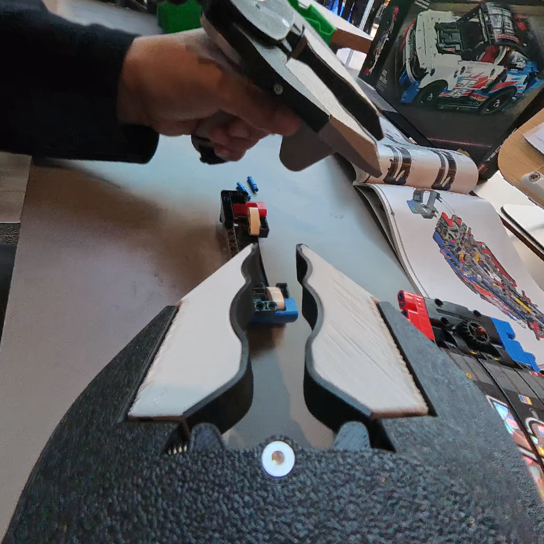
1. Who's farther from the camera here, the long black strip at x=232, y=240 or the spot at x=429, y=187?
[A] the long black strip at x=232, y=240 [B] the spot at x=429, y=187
B
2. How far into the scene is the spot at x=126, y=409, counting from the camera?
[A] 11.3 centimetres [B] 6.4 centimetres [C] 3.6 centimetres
B
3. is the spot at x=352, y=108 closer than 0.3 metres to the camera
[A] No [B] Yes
B
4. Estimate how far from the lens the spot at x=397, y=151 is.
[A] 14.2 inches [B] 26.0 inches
A
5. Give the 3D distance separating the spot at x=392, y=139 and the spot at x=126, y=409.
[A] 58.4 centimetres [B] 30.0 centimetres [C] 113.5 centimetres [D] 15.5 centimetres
A
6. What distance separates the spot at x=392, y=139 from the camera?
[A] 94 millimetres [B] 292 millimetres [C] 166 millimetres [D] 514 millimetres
D
